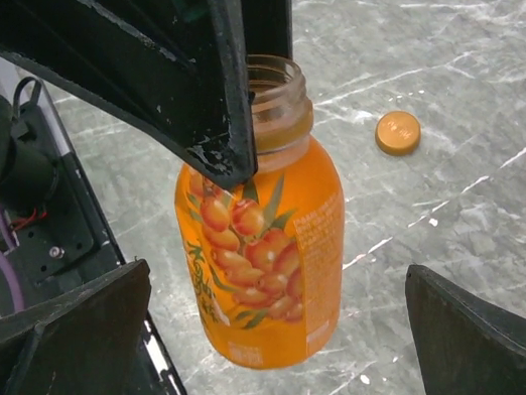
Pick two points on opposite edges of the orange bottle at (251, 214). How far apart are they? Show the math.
Physical size ≈ 5.6 cm
Endpoints: (181, 230), (342, 194)
Apparent size = sqrt((342 - 181)^2 + (230 - 194)^2) = 165 px
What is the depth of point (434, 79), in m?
0.41
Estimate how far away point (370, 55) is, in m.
0.43
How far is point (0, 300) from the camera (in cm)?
42.0
